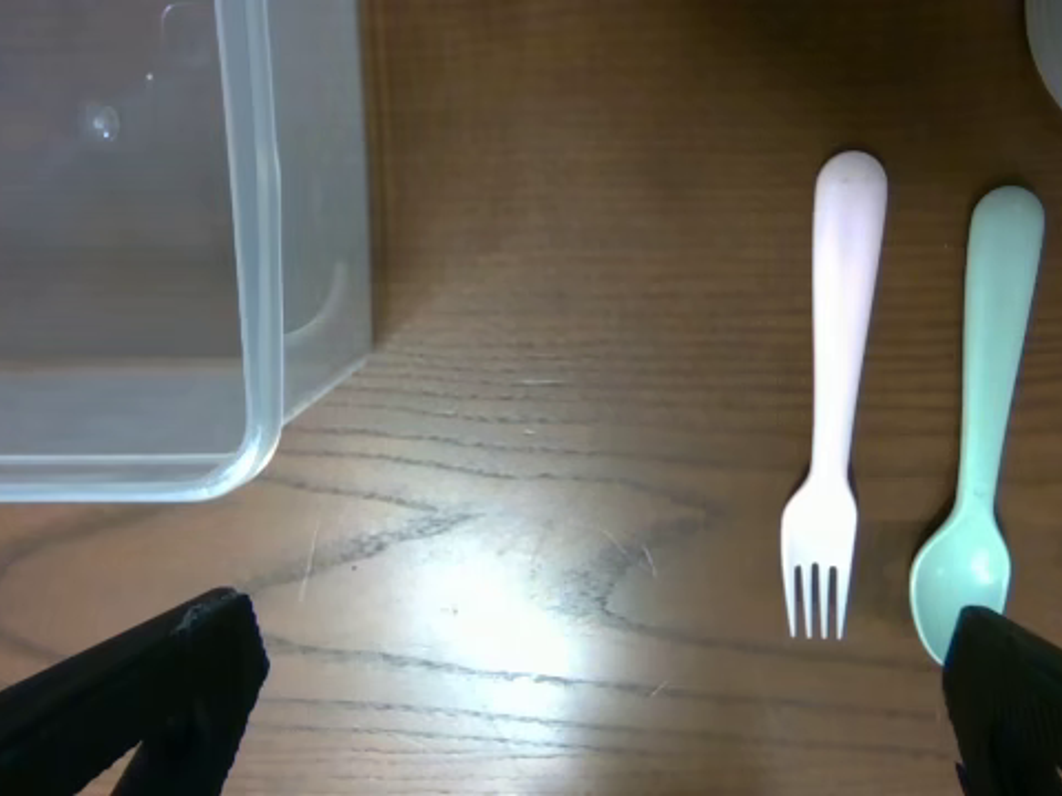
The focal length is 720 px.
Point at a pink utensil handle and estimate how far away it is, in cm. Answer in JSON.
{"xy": [852, 189], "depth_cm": 22.1}
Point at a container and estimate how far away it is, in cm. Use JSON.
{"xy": [129, 180], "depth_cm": 23.4}
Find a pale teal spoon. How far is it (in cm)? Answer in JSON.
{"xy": [961, 573], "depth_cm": 24.5}
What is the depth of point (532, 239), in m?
0.23
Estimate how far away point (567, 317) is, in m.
0.24
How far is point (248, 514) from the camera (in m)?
0.26
